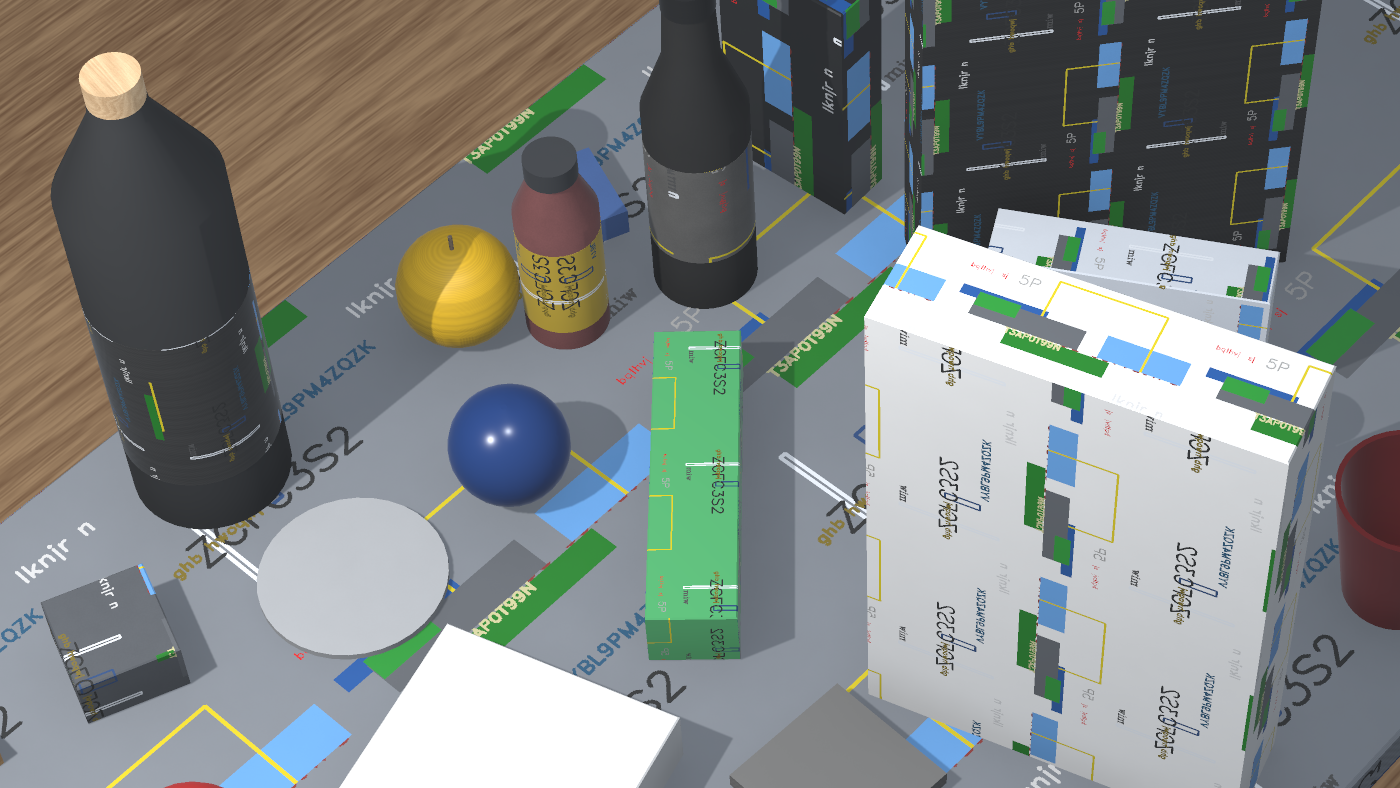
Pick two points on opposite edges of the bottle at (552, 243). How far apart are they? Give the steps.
Actual size ≈ 4.7 cm
Edges: (516, 248), (602, 237)
Size in pixels = √((602 − 516)² + (248 − 237)²) = 87 px
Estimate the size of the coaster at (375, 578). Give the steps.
Actual size ≈ 10.3 cm
Edges: (257, 578), (448, 578)
Size in pixels = 448 − 257 = 191 px
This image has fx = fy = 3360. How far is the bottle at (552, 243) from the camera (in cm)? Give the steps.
Distance from the camera = focal length × actual size ÷ size in pixels = 3360 × 4.7 ÷ 87 = 181.5 cm
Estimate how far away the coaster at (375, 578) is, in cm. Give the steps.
Distance from the camera = focal length × actual size ÷ size in pixels = 3360 × 10.3 ÷ 191 = 181.2 cm
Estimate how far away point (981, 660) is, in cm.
167.1
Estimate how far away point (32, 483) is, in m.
2.667
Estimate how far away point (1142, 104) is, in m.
1.795
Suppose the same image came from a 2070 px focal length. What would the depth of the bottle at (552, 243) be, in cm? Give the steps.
Distance from the camera = focal length × actual size ÷ size in pixels = 2070 × 4.7 ÷ 87 = 111.8 cm
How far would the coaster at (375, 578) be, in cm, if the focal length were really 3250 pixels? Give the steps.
Distance from the camera = focal length × actual size ÷ size in pixels = 3250 × 10.3 ÷ 191 = 175.3 cm
